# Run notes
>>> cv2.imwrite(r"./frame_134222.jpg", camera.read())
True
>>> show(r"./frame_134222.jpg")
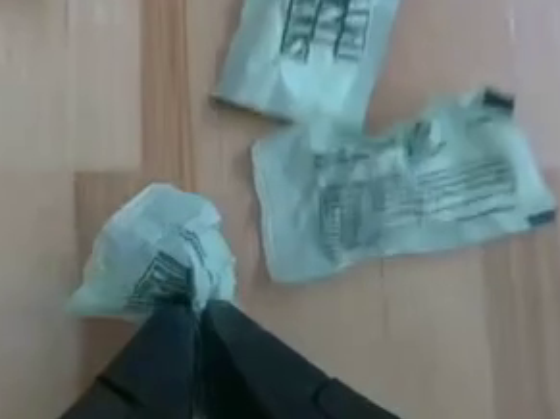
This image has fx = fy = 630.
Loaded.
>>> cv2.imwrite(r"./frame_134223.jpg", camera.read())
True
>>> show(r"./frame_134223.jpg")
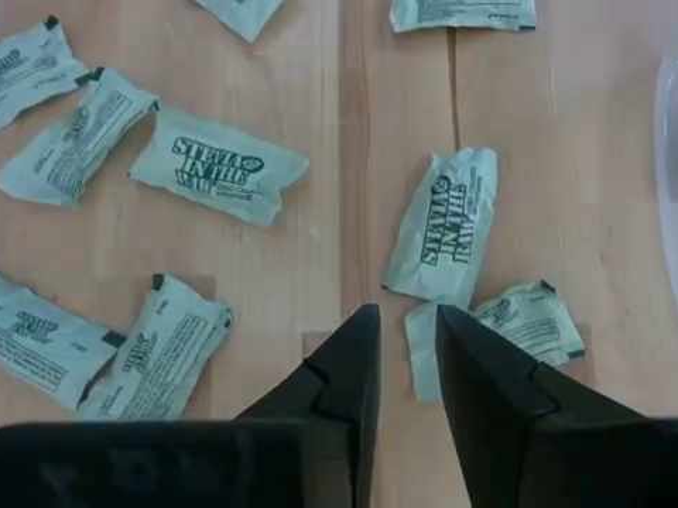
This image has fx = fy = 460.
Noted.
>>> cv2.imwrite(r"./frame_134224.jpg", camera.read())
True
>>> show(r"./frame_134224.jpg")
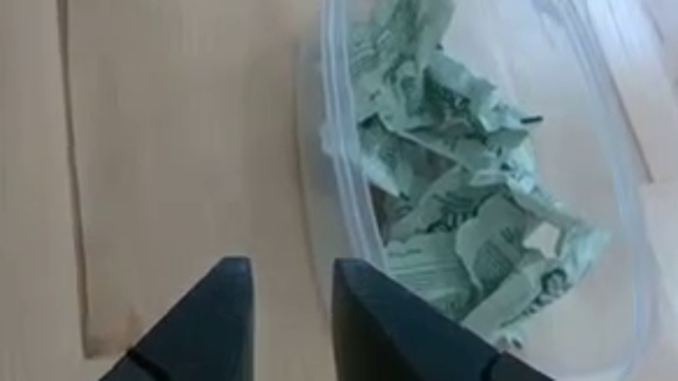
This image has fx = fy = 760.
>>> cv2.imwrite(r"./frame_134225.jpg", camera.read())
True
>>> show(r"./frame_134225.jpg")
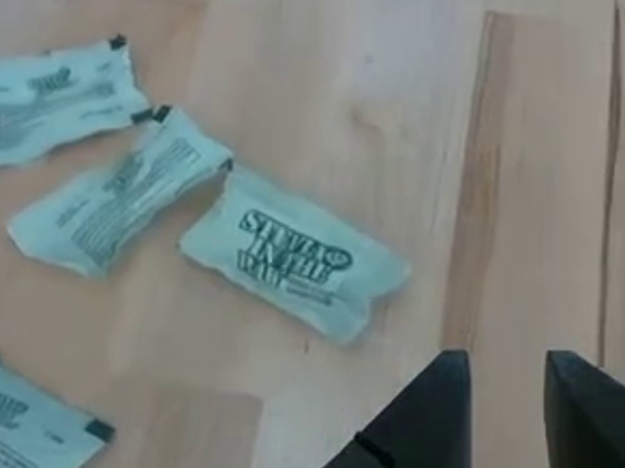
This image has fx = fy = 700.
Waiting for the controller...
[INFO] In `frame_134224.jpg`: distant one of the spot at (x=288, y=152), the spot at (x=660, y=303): the spot at (x=660, y=303)
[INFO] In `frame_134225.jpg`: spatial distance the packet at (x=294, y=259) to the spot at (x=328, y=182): 2.8 cm
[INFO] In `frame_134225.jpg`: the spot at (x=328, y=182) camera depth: 21.0 cm
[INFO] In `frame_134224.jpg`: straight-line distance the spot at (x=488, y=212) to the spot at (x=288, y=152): 6.6 cm
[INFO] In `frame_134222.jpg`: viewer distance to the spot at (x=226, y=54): 13.2 cm
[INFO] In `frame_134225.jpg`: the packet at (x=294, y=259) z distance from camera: 19.5 cm
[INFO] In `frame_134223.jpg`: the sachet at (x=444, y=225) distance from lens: 15.7 cm
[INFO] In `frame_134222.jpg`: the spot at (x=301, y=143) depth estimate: 12.9 cm
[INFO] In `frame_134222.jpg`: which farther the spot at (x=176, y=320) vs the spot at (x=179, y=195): the spot at (x=179, y=195)
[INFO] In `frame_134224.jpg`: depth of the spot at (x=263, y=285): 22.9 cm
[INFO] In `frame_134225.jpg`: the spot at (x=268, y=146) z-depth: 21.7 cm
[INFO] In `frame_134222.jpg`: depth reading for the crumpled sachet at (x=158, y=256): 10.8 cm
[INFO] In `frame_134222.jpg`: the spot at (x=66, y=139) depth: 12.0 cm
